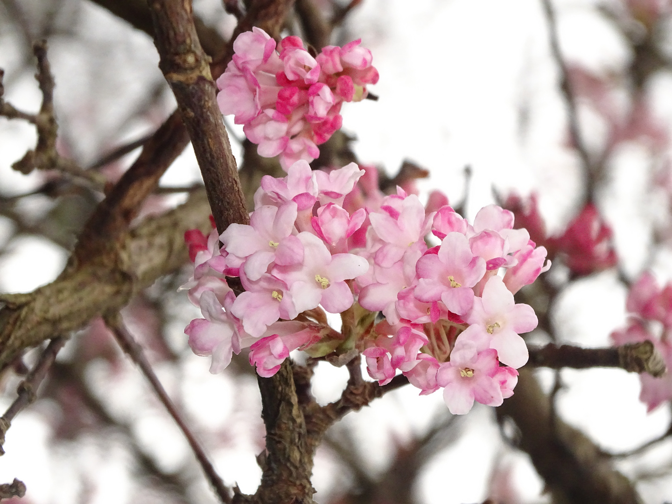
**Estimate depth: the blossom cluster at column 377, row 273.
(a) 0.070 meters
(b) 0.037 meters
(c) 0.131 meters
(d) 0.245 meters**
(c)

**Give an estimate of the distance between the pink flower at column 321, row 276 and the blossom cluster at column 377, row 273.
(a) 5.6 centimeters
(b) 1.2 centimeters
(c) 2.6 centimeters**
(b)

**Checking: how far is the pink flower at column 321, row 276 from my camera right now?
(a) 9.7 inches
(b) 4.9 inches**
(b)

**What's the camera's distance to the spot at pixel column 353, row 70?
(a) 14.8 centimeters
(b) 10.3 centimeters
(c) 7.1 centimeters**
(a)

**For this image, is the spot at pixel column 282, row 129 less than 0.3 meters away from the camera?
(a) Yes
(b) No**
(a)

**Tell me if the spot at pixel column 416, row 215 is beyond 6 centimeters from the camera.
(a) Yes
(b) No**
(a)

